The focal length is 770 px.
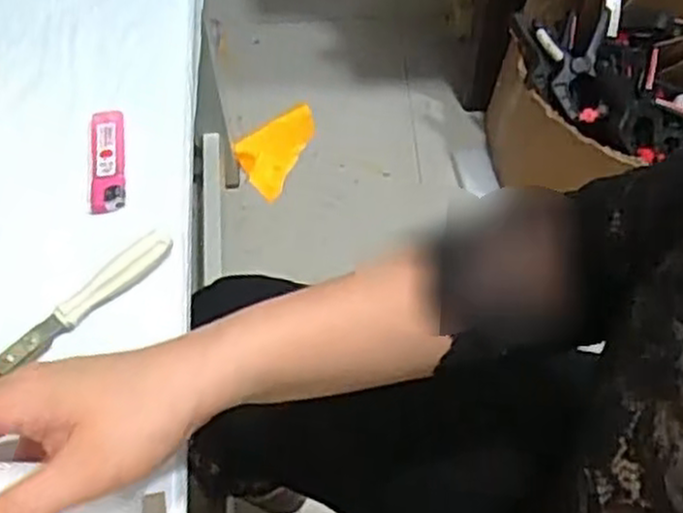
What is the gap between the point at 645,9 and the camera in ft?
3.505

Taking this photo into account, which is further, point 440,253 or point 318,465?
point 318,465

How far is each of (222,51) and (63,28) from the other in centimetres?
56.8

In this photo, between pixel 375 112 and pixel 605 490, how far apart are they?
1102 mm

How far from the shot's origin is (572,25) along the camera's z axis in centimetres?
111.6

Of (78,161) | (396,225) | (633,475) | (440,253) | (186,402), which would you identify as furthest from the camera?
(396,225)

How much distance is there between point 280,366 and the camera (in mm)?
373

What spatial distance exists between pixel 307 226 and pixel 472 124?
14.10 inches

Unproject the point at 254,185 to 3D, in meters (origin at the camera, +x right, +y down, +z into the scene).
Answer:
(-0.152, -0.126, 1.336)

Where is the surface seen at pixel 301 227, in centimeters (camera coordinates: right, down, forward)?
(-7.0, -5.5, 136.1)

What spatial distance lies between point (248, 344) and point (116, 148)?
0.213 m

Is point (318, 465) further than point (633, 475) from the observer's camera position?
Yes

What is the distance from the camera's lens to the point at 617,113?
3.487 feet

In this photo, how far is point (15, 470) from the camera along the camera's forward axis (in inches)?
13.58

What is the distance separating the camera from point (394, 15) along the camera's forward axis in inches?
68.57

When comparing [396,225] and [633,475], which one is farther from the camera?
[396,225]

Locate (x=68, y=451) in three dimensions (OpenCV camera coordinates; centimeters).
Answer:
(-11.4, 8.0, 33.0)

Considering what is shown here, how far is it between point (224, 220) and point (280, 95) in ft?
0.817

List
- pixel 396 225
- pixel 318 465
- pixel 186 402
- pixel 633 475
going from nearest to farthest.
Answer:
pixel 633 475, pixel 186 402, pixel 318 465, pixel 396 225

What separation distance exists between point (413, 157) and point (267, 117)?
0.902ft

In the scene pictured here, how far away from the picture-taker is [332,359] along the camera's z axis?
0.386m

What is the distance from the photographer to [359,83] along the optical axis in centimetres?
140.3

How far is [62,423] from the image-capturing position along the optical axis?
1.108 feet
